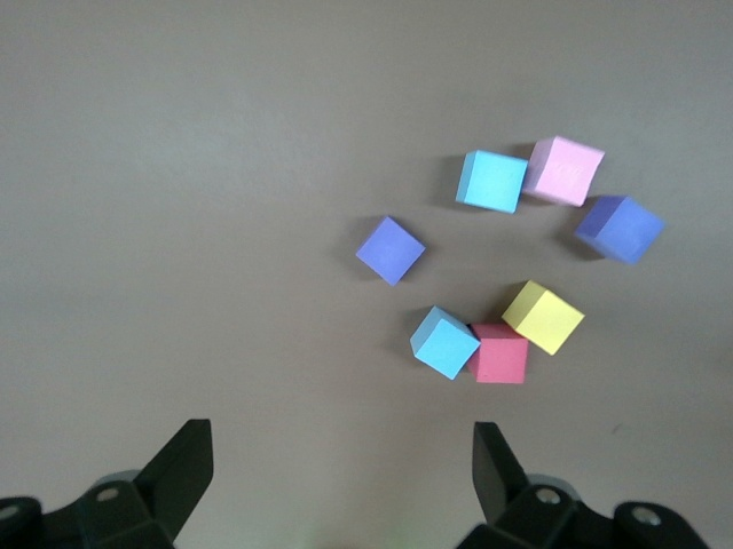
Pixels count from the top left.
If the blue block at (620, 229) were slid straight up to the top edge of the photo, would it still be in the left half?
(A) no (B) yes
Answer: (A) no
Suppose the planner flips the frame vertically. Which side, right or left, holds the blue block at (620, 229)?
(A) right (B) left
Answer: (A) right
